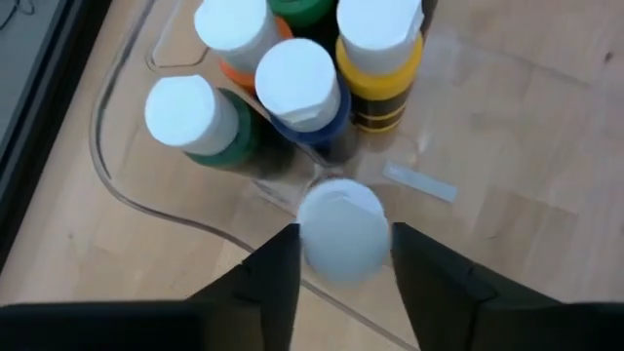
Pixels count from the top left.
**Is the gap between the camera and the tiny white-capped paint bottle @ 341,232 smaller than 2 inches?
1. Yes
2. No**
2.

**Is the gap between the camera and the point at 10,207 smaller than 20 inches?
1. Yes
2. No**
1.

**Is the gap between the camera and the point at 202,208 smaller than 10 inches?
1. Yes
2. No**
1.

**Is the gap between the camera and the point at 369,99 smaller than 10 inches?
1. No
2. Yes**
2.

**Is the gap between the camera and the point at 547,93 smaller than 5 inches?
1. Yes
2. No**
2.

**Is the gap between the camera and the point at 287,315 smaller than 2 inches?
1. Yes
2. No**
2.

